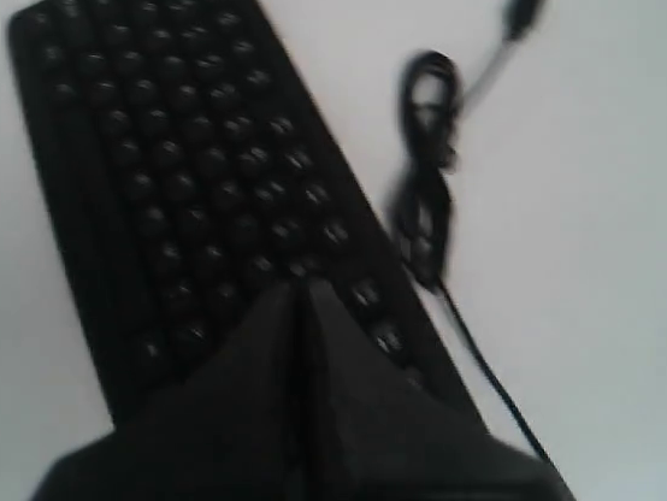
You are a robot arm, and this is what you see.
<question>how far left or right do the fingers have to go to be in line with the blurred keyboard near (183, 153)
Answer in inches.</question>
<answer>2.0 inches to the left or so.</answer>
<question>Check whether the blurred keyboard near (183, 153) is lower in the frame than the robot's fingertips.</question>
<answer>No.</answer>
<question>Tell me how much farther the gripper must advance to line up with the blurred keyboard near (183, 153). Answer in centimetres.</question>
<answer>17.5 centimetres ahead.</answer>
